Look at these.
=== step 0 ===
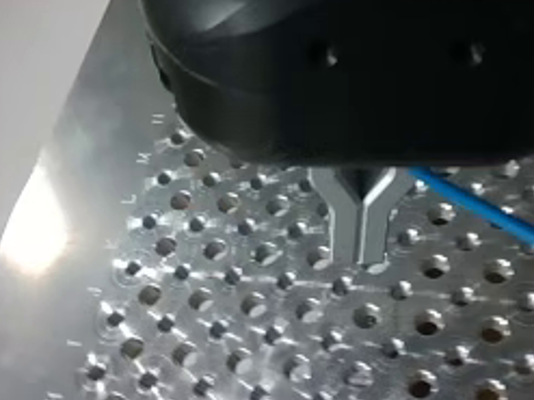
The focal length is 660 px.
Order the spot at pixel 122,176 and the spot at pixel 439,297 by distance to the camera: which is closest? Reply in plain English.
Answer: The spot at pixel 439,297 is the nearer one.
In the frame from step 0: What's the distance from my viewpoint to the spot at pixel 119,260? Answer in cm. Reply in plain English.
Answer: Around 25.7 centimeters.
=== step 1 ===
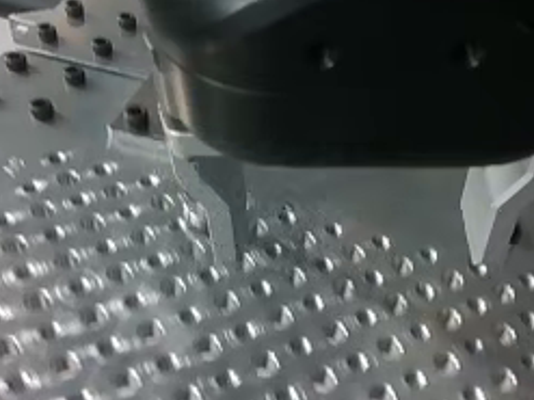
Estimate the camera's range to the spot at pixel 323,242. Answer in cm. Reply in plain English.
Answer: 26.5 centimeters, roughly.
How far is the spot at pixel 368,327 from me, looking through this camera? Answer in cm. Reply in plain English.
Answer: The camera is 23.7 centimeters from the spot at pixel 368,327.
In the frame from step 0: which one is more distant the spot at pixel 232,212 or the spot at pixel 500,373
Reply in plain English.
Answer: the spot at pixel 232,212
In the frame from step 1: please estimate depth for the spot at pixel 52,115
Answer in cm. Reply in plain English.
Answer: It's roughly 31.0 centimeters from the lens.
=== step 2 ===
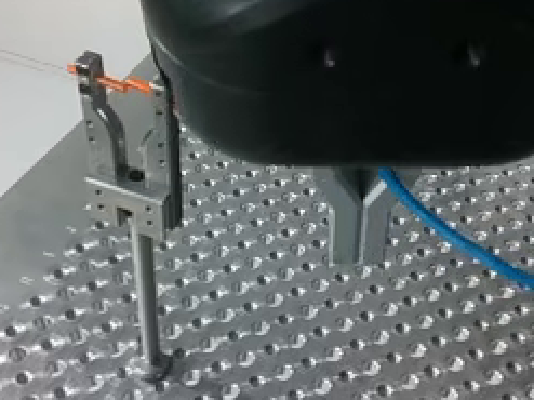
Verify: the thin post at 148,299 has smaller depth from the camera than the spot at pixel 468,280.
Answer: yes
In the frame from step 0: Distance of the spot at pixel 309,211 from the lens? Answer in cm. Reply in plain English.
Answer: That's 24.5 centimeters.
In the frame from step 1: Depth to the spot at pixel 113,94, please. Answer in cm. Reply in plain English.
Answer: That's 32.7 centimeters.
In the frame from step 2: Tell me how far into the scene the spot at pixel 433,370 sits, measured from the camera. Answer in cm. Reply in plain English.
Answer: The camera is 33.4 centimeters from the spot at pixel 433,370.
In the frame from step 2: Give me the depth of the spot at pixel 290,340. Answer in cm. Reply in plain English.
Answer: Close to 34.1 centimeters.
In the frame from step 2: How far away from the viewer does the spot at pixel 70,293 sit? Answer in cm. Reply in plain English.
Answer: Its depth is about 35.3 centimeters.
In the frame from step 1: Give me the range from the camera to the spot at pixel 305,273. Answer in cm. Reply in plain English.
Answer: 25.3 centimeters, roughly.
